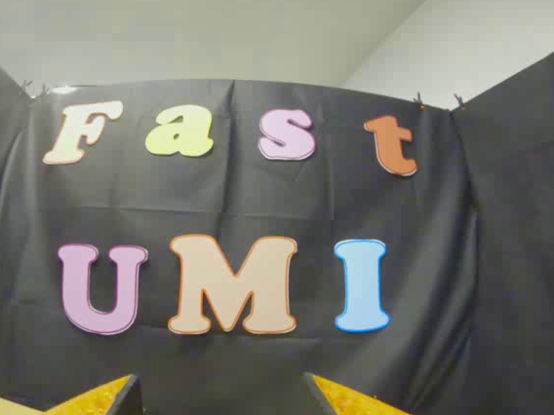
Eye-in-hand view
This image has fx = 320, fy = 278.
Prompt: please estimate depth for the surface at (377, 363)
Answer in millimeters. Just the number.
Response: 797

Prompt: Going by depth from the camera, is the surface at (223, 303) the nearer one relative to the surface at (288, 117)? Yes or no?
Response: yes

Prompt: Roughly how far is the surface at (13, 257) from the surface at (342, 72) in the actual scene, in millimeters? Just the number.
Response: 2493

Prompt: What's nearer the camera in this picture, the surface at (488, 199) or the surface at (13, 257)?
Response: surface at (13, 257)

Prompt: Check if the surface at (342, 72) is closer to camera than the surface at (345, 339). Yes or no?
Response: no

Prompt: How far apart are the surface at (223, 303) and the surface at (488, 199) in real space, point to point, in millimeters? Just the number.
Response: 1013

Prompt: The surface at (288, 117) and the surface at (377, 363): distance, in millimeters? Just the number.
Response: 969

